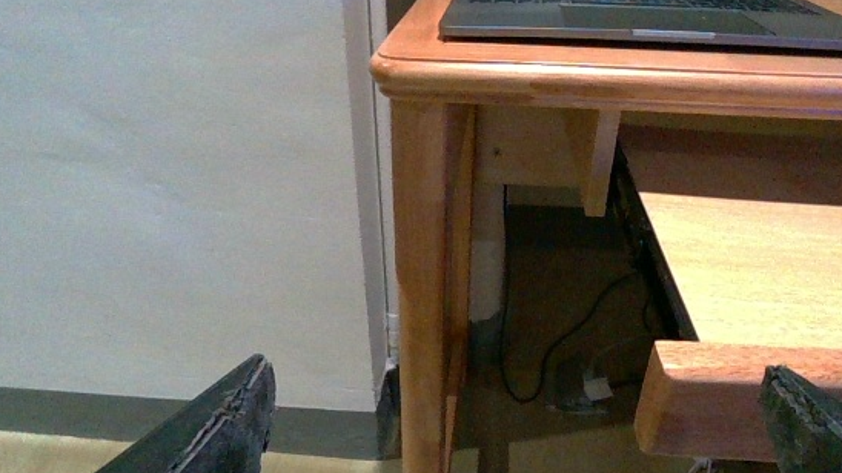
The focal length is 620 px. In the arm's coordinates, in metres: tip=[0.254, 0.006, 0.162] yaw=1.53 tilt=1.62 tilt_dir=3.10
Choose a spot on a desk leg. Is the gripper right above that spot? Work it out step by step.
Desk leg: at (434, 134)
Spot straight below the gripper: below the image
Offset right in the image ≈ -0.024 m
Offset up in the image ≈ 0.305 m
Image right, in the arm's axes = (cos(yaw), sin(yaw)) = (cos(1.53), sin(1.53)) = (0.041, 0.999)
Image up, in the arm's axes = (-sin(yaw), cos(yaw)) = (-0.999, 0.041)
Move = offset right × image right + offset up × image up = -0.024 × (0.041, 0.999) + 0.305 × (-0.999, 0.041) = (-0.306, -0.011) m
New position = tip + move = (0.254, 0.006) + (-0.306, -0.011) = (-0.052, -0.005) m
Length of the move = √((-0.306)² + (-0.011)²) = 0.306 m
Lined up (within 0.02 m)? 0.306 ≥ 0.02, so no
